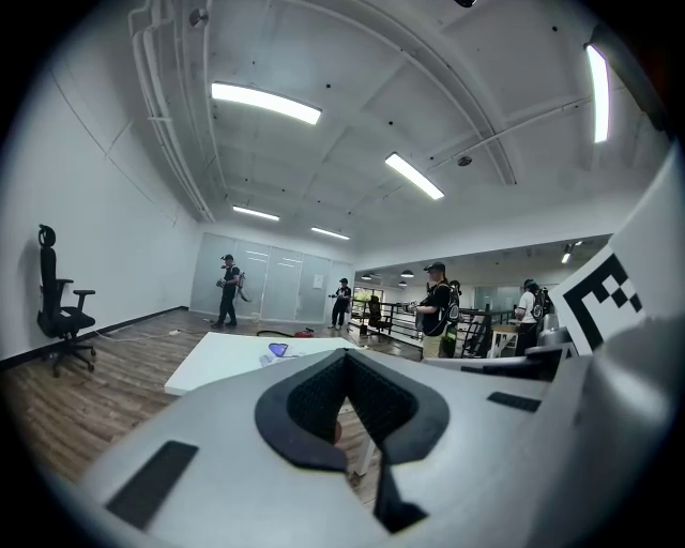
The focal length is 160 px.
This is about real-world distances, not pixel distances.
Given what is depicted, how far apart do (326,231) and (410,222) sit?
2.317m

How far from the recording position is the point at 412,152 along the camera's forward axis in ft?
7.737

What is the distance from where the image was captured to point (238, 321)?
3.736 meters

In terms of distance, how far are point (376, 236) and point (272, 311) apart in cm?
416.4

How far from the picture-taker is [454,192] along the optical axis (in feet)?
9.681

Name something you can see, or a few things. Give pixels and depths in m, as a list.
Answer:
- pack (280, 349): 0.665 m

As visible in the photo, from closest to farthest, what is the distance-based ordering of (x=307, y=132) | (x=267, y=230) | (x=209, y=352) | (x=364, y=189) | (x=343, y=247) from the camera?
(x=209, y=352) < (x=307, y=132) < (x=364, y=189) < (x=267, y=230) < (x=343, y=247)

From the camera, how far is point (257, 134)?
7.419 feet

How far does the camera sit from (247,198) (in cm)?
411.3

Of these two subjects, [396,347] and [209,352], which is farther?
[396,347]

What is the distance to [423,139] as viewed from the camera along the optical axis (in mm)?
2044

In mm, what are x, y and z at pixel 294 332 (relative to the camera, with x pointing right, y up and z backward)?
(-1175, -1479, -3759)

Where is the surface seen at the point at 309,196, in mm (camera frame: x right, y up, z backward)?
(-909, 2114, -4197)

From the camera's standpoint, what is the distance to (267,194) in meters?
3.854

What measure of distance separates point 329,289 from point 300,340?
15.115 ft

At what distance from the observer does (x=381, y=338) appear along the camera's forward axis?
412.0 cm

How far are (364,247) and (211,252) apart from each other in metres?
5.032

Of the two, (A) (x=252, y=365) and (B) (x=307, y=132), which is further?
(B) (x=307, y=132)
